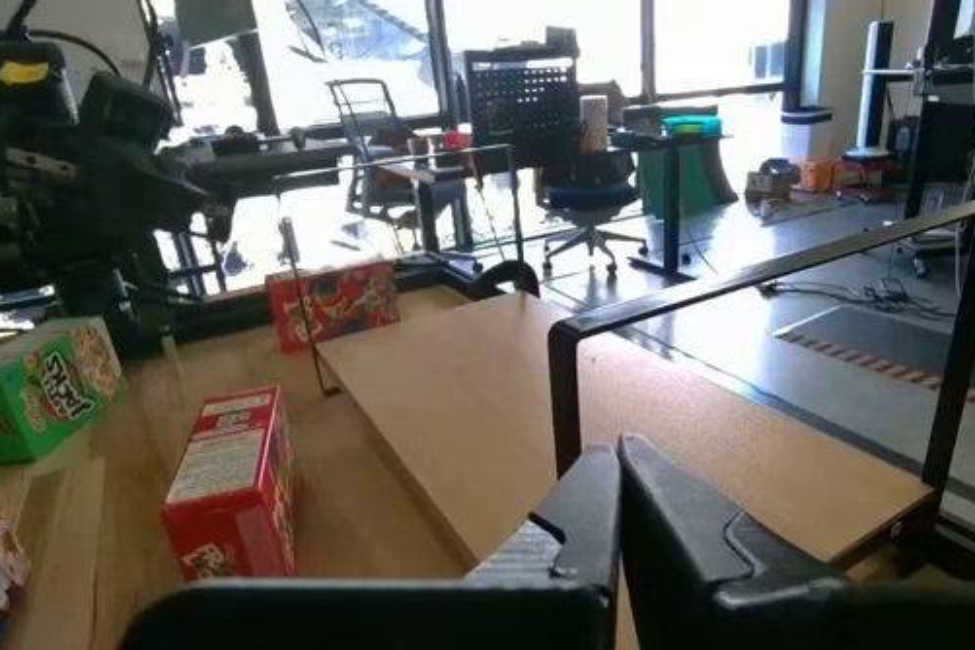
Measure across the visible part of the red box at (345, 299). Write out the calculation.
True size ≈ 12.1 cm
Edges: (273, 314), (395, 290)
Size in the image = √((395 - 273)² + (314 - 290)²) = 124 px
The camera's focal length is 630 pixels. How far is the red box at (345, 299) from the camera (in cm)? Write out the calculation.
Depth = focal length · true size / size in the image = 630 · 12.1 / 124 = 61.5 cm
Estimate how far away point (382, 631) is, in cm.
3.5
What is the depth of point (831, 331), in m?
2.615
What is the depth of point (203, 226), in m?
0.567
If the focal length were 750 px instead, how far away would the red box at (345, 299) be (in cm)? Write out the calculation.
Depth = focal length · true size / size in the image = 750 · 12.1 / 124 = 73.2 cm
